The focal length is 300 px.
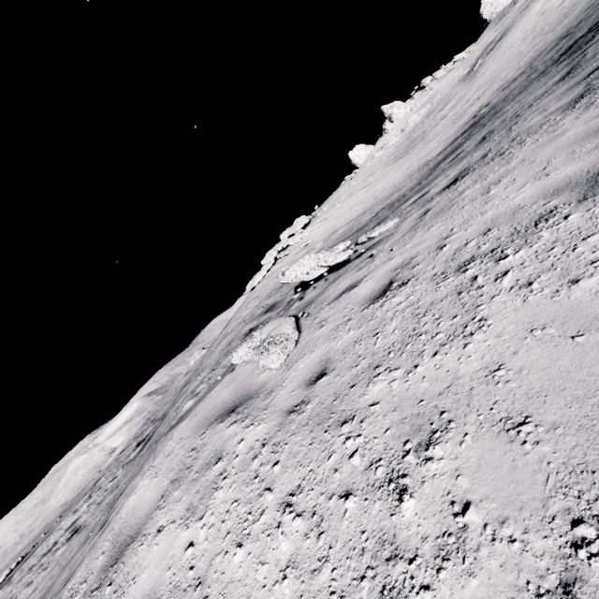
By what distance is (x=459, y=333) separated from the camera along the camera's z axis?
2117 mm

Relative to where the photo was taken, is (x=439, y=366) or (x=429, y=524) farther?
(x=439, y=366)

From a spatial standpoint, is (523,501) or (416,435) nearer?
(523,501)

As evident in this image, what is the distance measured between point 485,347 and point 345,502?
123 centimetres

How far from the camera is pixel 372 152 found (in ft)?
118

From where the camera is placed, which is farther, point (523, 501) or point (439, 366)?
point (439, 366)

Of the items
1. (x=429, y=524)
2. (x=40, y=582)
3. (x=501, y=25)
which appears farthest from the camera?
(x=501, y=25)

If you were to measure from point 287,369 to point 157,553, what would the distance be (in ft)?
6.58

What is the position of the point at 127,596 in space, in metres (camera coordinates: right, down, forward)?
(-1.40, 2.43, 2.45)

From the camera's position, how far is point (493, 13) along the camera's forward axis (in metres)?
35.0

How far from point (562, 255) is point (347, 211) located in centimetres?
1796

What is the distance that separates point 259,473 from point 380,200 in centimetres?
1461

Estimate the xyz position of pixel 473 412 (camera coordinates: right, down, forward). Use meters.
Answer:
(0.90, 0.58, 1.55)

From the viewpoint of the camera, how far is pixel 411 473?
152 centimetres

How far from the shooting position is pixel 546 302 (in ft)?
6.01

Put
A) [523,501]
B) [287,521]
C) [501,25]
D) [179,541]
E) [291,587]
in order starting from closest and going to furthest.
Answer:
[523,501] < [291,587] < [287,521] < [179,541] < [501,25]

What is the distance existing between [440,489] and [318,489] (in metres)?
0.78

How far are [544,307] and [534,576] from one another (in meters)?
1.39

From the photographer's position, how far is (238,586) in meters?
1.77

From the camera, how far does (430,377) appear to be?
76.8 inches

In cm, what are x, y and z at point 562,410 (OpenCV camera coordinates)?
(113, 47, 128)

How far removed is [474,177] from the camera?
17.7 ft

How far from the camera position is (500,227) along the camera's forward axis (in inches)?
119
